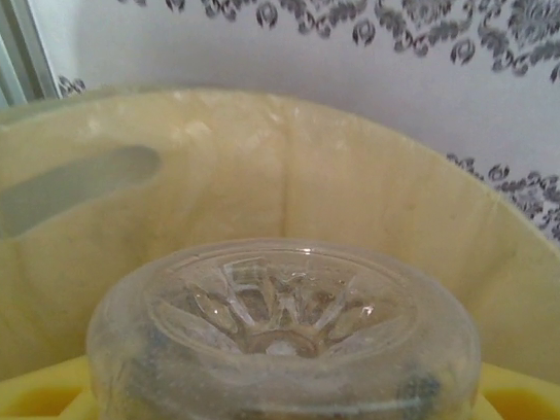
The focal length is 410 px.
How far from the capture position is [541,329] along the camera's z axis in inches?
5.93

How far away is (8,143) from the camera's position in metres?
0.170

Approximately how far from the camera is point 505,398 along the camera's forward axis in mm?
70

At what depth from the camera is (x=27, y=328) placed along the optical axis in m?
0.208

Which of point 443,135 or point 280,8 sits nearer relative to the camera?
point 280,8

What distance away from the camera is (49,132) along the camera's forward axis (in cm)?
17.8

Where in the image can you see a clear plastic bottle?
(283, 328)

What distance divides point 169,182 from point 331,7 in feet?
0.459

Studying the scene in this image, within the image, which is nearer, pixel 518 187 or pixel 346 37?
pixel 346 37

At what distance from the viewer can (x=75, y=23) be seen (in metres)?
0.278

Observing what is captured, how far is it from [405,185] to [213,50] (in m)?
0.160

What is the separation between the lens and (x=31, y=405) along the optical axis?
6.7 centimetres

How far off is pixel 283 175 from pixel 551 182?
0.662 ft

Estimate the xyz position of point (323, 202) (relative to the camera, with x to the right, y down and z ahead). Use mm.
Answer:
(25, -4, 236)

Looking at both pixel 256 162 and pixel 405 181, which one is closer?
pixel 405 181

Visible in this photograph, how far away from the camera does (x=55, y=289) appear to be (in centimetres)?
22.2

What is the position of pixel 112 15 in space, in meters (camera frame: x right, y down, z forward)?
(-0.112, -0.130, 0.269)

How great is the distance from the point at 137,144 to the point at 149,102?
23 mm
